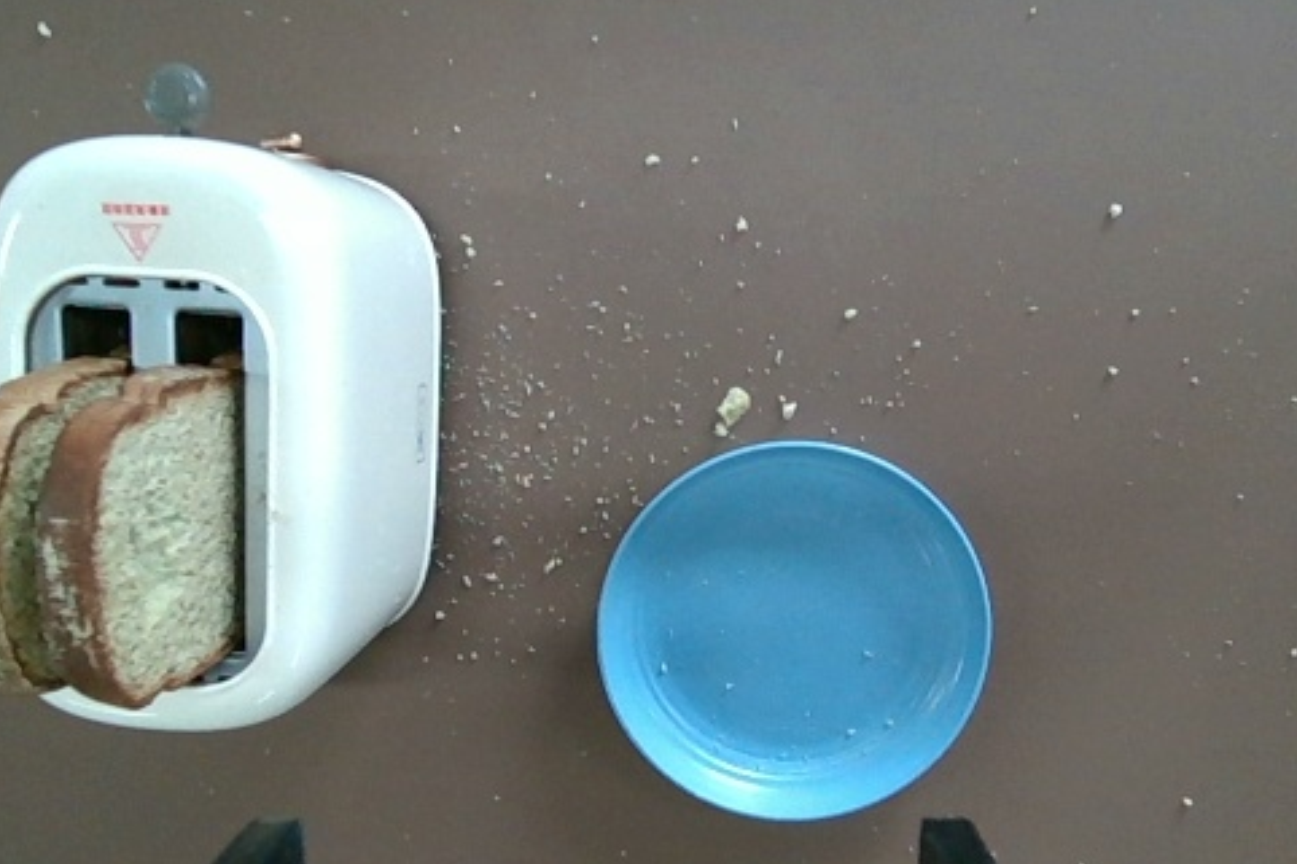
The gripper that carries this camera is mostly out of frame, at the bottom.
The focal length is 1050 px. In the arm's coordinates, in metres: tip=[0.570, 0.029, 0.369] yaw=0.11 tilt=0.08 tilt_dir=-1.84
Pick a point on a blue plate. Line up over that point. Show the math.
Blue plate: pixel (795, 598)
Where the gripper would land: (682, 451)
Offset right in the image ≈ 0.057 m
Offset up in the image ≈ -0.077 m
Image right, in the arm's axes = (cos(yaw), sin(yaw)) = (cos(0.11), sin(0.11)) = (0.994, 0.110)
Image up, in the arm's axes = (-sin(yaw), cos(yaw)) = (-0.110, 0.994)
Move = offset right · image right + offset up · image up = 0.057 · (0.994, 0.110) + (-0.077) · (-0.110, 0.994) = (0.065, -0.070) m
Target = tip + move = (0.570, 0.029) + (0.065, -0.070) = (0.635, -0.041) m
Length of the move = √(0.065² + (-0.070)²) = 0.096 m
Already lined up (within 0.02 m)? 0.096 ≥ 0.02, so no
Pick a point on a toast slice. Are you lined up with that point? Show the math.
Toast slice: pixel (143, 483)
Where the gripper would land: (682, 451)
Offset right in the image ≈ -0.165 m
Offset up in the image ≈ 0.027 m (measured parallel to the ground, though from here the point appears below the landing spot)
Image right, in the arm's axes = (cos(yaw), sin(yaw)) = (cos(0.11), sin(0.11)) = (0.994, 0.110)
Image up, in the arm's axes = (-sin(yaw), cos(yaw)) = (-0.110, 0.994)
Move = offset right · image right + offset up · image up = -0.165 · (0.994, 0.110) + 0.027 · (-0.110, 0.994) = (-0.167, 0.009) m
Target = tip + move = (0.570, 0.029) + (-0.167, 0.009) = (0.403, 0.038) m
Length of the move = √((-0.167)² + 0.009²) = 0.167 m
Lined up (within 0.02 m)? 0.167 ≥ 0.02, so no
